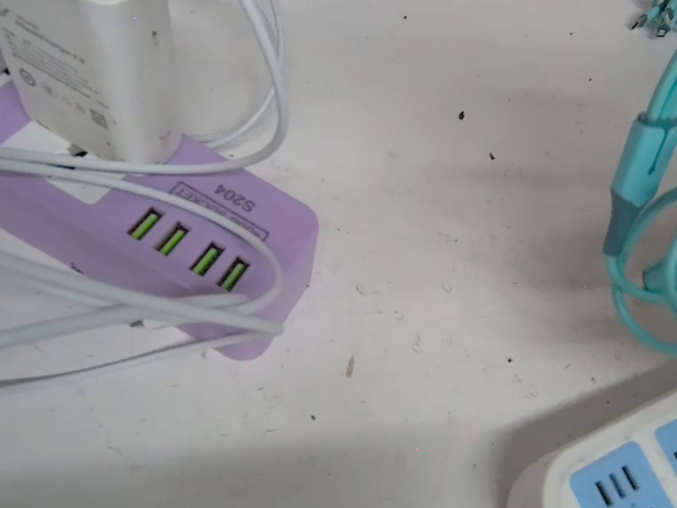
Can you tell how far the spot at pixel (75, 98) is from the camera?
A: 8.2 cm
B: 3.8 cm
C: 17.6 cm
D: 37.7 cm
C
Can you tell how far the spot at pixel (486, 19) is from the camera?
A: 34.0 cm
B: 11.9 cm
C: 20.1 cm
A
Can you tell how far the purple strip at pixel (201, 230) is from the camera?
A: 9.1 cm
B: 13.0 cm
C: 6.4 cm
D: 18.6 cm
D
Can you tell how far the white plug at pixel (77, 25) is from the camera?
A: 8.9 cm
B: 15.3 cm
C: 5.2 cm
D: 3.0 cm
B
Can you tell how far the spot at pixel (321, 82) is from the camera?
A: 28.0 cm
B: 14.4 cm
A
